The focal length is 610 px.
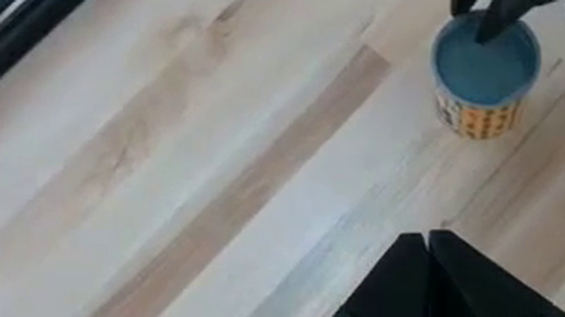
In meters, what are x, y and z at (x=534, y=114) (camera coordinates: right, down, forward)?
(0.169, -0.029, 0.385)

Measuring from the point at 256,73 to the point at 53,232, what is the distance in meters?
0.18

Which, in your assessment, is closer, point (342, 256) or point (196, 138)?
point (342, 256)

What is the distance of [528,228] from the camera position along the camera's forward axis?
0.37m

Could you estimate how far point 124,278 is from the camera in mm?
423

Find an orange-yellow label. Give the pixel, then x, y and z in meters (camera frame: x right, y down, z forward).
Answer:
[482,120], at (0.122, -0.023, 0.356)

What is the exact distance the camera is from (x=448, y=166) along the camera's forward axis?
1.279 feet

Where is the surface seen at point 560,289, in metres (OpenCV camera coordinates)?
(0.170, 0.081, 0.350)

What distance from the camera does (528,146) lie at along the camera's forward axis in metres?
0.38

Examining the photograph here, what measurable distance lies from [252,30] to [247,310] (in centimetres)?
20.2

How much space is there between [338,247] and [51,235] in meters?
0.20

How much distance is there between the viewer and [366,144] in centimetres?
40.9

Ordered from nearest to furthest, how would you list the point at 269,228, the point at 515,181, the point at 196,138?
the point at 515,181 < the point at 269,228 < the point at 196,138

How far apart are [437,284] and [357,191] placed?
31.8 centimetres

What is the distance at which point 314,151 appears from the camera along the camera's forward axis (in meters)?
0.42

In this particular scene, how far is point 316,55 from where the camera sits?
438 millimetres

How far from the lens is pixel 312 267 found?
1.291 feet
